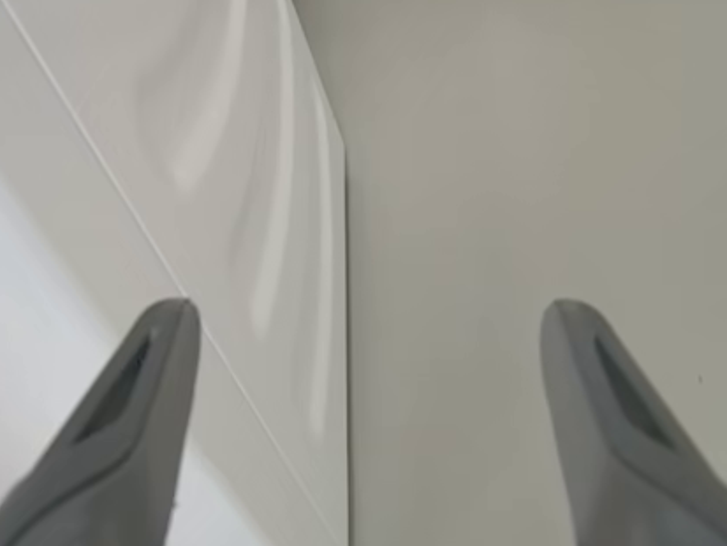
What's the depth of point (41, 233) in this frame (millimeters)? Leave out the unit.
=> 255
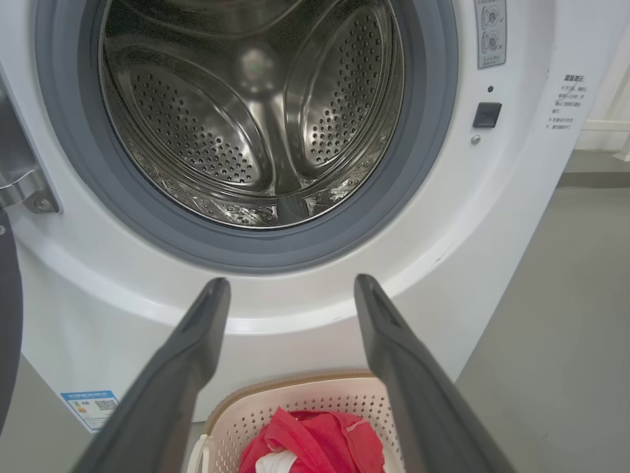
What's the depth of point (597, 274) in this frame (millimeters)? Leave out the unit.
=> 941
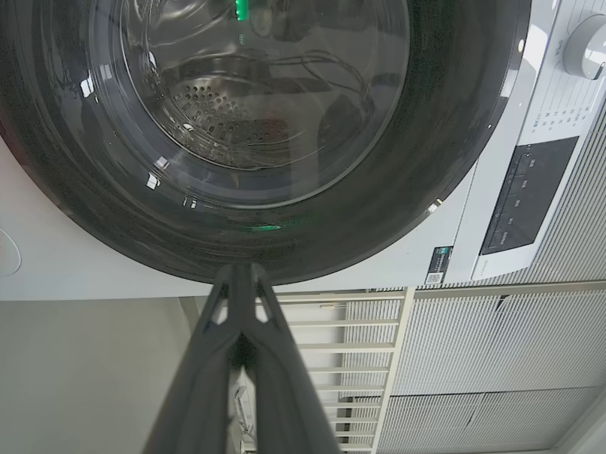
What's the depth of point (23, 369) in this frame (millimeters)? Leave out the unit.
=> 636
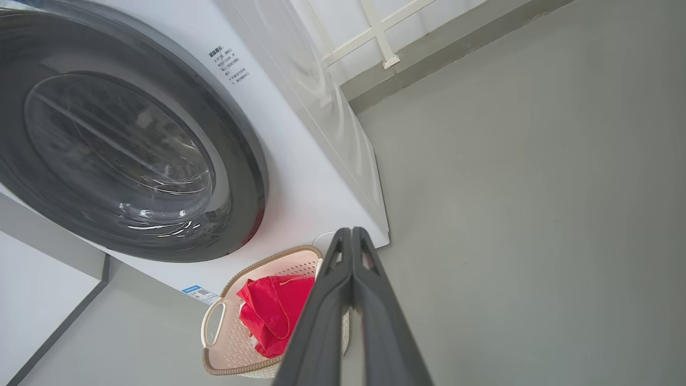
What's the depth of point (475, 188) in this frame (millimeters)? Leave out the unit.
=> 629
